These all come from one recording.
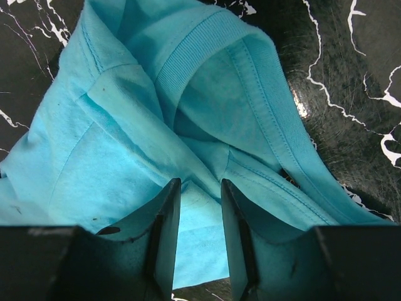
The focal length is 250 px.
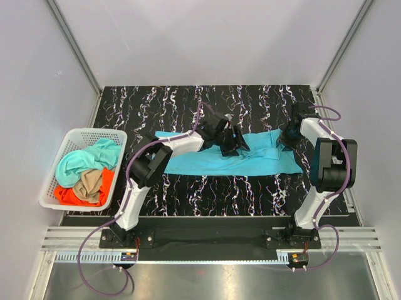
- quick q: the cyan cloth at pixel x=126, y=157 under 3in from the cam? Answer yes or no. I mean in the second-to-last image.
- no
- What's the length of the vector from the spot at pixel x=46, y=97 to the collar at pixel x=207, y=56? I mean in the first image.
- Close to 3.9in.
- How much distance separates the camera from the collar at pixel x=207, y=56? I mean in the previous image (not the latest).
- That's 4.5in.
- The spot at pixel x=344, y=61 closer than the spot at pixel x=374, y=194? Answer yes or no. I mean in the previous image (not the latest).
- yes
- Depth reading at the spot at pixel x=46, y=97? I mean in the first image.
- It's roughly 5.7in from the lens.
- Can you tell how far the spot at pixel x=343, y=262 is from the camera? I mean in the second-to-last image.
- Maybe 1.2in.
